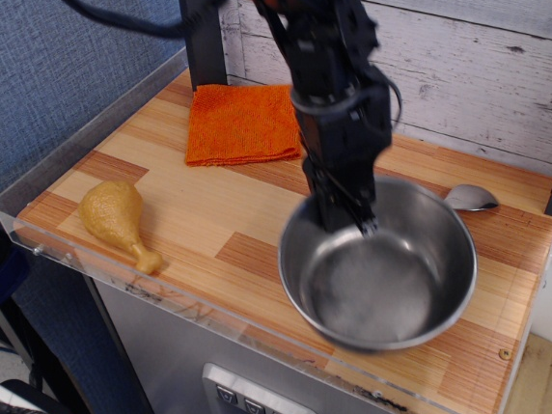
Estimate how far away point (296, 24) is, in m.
0.32
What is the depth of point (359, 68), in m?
0.32
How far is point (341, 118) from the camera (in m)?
0.33
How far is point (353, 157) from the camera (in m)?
0.35
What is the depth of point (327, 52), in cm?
29.9
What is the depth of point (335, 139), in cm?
34.3
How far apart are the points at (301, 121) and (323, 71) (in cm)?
8.0
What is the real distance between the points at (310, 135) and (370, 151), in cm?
3.8
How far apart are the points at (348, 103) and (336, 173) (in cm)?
4.4
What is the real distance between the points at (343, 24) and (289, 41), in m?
0.03
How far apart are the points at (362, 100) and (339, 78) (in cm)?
2.3
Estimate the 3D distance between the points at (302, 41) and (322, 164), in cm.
8.0
